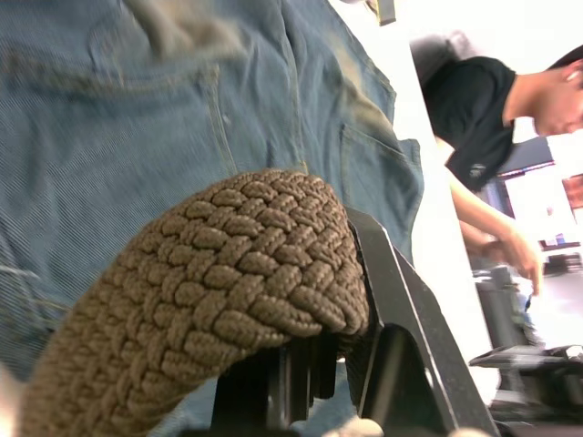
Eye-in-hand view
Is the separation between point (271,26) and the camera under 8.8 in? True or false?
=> False
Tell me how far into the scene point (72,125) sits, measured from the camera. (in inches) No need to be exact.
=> Close to 7 in.
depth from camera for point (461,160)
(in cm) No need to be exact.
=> It's 102 cm away.
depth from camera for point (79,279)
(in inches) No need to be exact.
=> Maybe 7 in.
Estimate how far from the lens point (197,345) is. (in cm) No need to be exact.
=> About 5 cm.
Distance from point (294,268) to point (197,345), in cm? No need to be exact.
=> roughly 2 cm
